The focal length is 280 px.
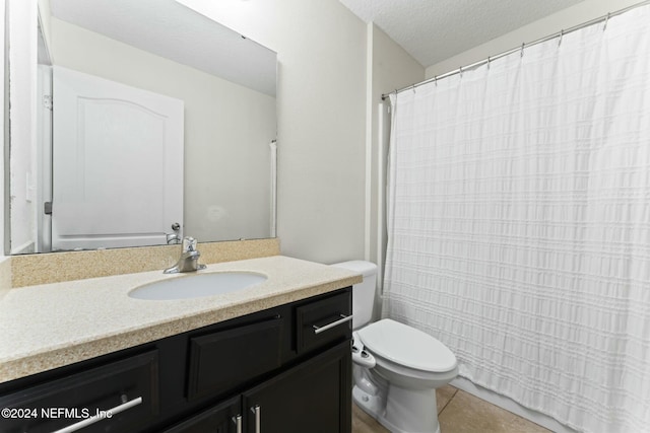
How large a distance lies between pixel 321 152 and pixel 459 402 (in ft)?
5.46

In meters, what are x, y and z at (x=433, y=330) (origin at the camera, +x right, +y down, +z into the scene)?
(0.70, 0.74, 1.80)

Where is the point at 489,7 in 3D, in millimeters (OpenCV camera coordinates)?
(1005, -1281, 1694)

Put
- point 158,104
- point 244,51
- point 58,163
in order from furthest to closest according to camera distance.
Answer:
point 244,51 > point 158,104 > point 58,163

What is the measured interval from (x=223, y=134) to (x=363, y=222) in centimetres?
109

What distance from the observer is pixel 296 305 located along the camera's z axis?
81 cm

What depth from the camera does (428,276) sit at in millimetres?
1811

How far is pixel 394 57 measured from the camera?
2076 mm

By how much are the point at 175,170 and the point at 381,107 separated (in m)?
1.46

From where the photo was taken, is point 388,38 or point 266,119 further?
point 388,38

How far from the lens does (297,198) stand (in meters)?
1.53

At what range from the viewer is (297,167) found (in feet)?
4.99

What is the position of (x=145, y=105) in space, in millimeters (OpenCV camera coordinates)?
(-683, -422, 1055)

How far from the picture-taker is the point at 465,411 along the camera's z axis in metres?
1.53

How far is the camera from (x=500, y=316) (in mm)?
1543

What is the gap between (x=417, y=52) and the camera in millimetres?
2188

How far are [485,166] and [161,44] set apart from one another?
169cm

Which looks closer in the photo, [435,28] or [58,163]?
[58,163]

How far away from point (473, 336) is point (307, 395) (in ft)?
4.07

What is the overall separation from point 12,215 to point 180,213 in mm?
456

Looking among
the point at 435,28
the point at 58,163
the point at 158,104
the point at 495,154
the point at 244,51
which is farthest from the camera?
the point at 435,28

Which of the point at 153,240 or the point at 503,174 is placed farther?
the point at 503,174

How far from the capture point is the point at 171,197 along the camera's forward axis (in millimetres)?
1118
